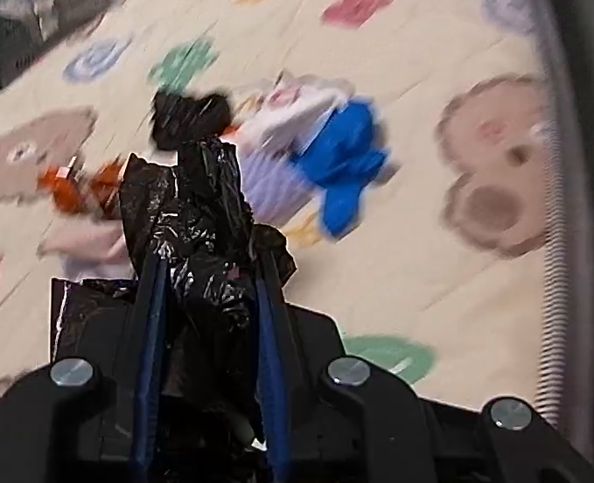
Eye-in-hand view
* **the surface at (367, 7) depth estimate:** 570 millimetres.
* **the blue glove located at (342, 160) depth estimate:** 405 millimetres.
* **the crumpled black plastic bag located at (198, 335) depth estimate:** 115 millimetres.
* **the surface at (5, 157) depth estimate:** 624 millimetres.
